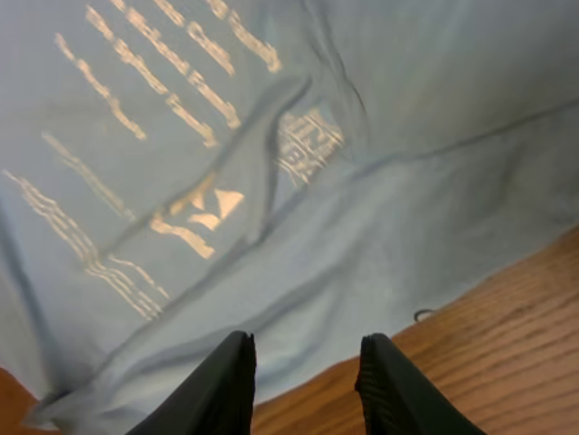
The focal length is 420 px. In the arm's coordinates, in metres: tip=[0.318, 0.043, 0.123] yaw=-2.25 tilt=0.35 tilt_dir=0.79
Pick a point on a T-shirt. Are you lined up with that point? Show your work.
T-shirt: at (219, 151)
Spot straight below the gripper: (398, 173)
Offset right in the picture ≈ -0.106 m
Offset up in the picture ≈ 0.001 m
Picture right, in the arm's axes = (cos(yaw), sin(yaw)) = (cos(-2.25), sin(-2.25)) = (-0.628, -0.778)
Picture up, in the arm's axes = (-sin(yaw), cos(yaw)) = (0.778, -0.628)
Move = offset right × picture right + offset up × picture up = -0.106 × (-0.628, -0.778) + 0.001 × (0.778, -0.628) = (0.067, 0.082) m
Goal = tip + move = (0.318, 0.043) + (0.067, 0.082) = (0.385, 0.125) m
Length of the move = √(0.067² + 0.082²) = 0.106 m
Lined up (within 0.02 m)? 0.106 ≥ 0.02, so no
